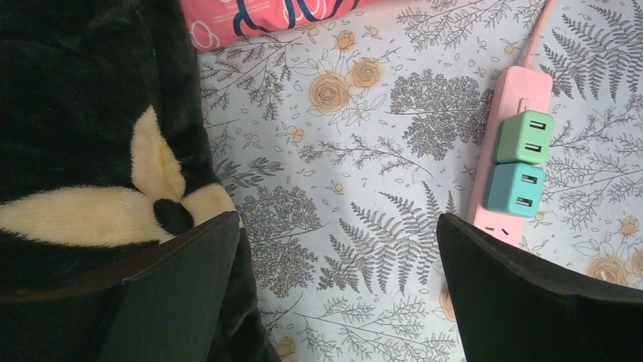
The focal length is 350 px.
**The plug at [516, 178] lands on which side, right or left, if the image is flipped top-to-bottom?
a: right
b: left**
a: right

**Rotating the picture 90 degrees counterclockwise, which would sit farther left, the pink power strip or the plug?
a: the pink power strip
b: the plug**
a: the pink power strip

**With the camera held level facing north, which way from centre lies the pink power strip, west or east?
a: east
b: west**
a: east

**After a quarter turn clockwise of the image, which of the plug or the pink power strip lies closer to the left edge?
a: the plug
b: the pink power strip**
a: the plug

